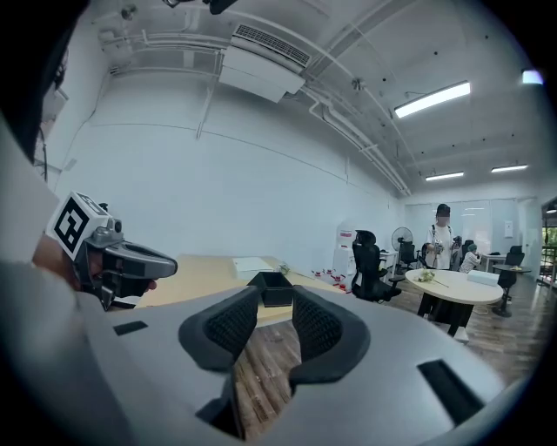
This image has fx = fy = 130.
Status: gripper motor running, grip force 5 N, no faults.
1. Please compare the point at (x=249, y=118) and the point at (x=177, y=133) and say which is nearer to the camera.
the point at (x=177, y=133)
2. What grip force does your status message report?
5 N
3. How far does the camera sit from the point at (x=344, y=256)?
1.99 meters
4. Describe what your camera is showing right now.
A wide fisheye view past dark gripper fingers shows a bright office-like room with white walls, tables, black chairs and people in the background, and another hand-held gripper device on the left.
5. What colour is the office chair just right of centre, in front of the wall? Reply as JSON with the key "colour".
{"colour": "black"}
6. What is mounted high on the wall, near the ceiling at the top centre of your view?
A white air conditioning unit
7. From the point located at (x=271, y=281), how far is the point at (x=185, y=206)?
1.14 meters
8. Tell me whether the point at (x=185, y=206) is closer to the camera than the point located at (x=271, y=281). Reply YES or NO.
NO
